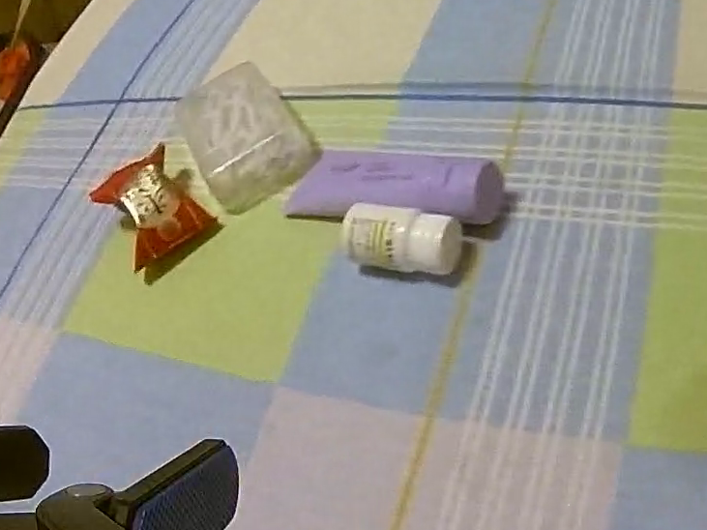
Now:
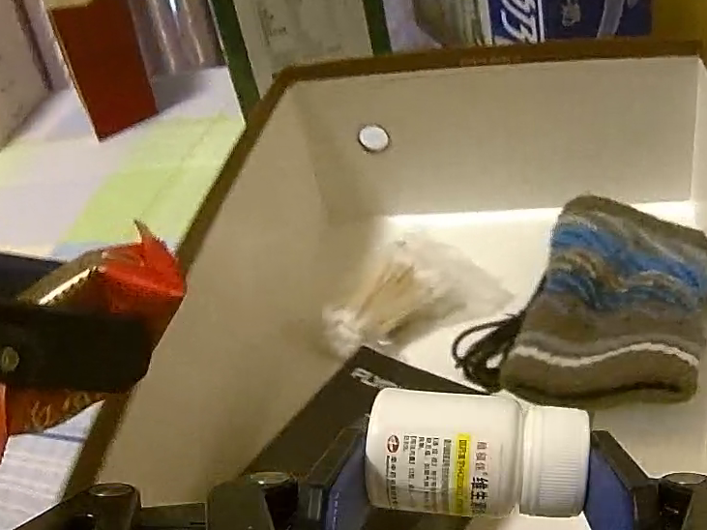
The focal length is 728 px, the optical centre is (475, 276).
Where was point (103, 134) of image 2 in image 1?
out of view
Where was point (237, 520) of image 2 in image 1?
on the gripper
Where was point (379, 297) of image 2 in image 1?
out of view
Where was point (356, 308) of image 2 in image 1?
out of view
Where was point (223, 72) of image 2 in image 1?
out of view
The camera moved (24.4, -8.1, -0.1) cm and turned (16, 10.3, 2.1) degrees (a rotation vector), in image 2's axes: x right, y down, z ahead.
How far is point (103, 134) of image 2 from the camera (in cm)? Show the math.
In image 1: out of view, so can't triangulate
Estimated depth ≈ 61.7 cm
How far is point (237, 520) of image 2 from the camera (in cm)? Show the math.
In image 1: it moves with the camera, so can't triangulate
Estimated depth ≈ 8.6 cm
